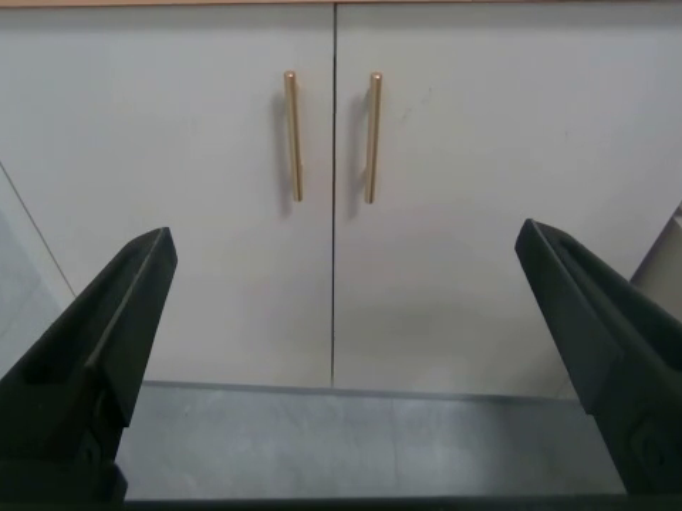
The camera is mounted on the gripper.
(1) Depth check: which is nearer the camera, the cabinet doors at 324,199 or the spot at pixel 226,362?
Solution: The cabinet doors at 324,199
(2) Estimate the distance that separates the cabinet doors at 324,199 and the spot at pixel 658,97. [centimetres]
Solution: Approximately 33.5 centimetres
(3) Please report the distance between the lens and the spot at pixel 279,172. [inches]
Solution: Approximately 20.1 inches
